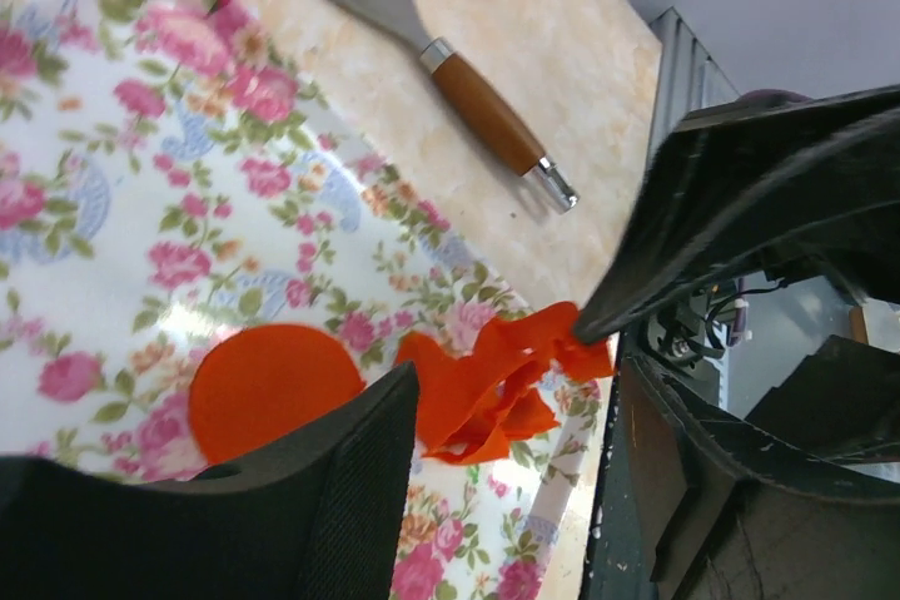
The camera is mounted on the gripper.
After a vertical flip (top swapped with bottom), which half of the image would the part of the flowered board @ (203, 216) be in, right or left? left
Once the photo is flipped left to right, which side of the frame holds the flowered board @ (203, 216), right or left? right
